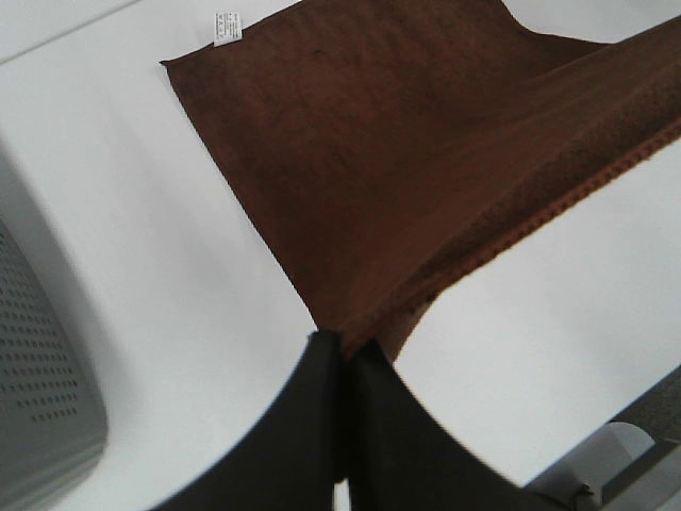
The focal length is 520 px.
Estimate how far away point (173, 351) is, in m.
0.442
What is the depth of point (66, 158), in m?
0.477
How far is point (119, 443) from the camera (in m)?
0.421
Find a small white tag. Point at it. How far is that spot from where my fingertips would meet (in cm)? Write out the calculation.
Where the fingertips would meet: at (337, 370), depth ≈ 12.1 cm
Small white tag: at (225, 28), depth ≈ 51.7 cm
Ahead = object depth - fingertip depth = 51.7 - 12.1 = 39.6 cm
Right of the fingertips ≈ -11.1 cm
Down from the fingertips ≈ -23.2 cm
Straight-line distance = √(ahead² + right² + down²) = √(39.6² + (-11.1)² + (-23.2)²) = 47.2 cm
